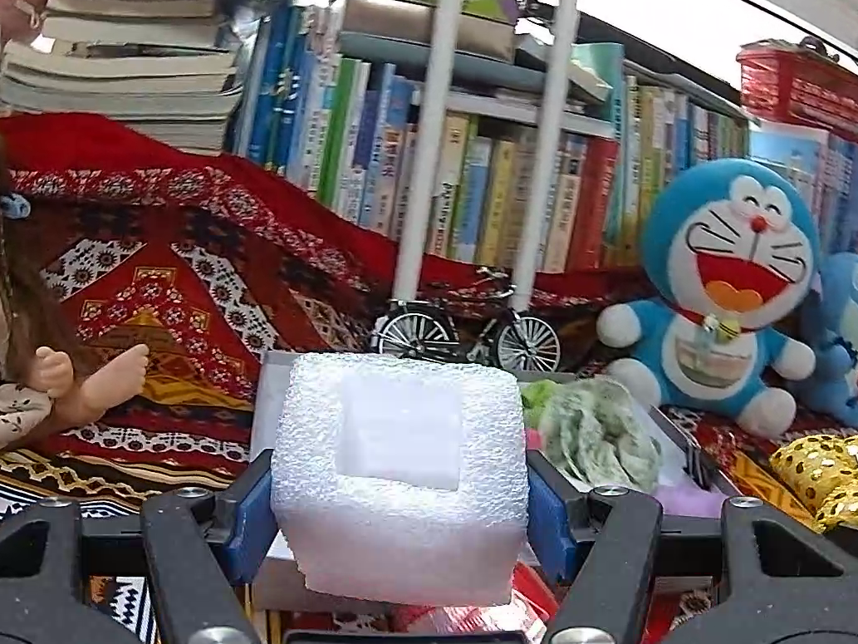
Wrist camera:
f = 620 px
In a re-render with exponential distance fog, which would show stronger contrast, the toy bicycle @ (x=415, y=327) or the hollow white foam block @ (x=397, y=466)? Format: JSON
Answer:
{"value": "the hollow white foam block"}
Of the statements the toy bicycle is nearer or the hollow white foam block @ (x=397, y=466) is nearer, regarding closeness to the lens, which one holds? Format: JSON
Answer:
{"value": "the hollow white foam block is nearer"}
